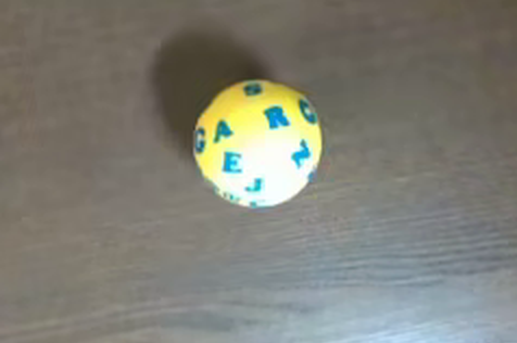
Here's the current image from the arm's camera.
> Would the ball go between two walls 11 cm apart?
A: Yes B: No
A
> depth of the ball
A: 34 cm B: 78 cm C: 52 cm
A
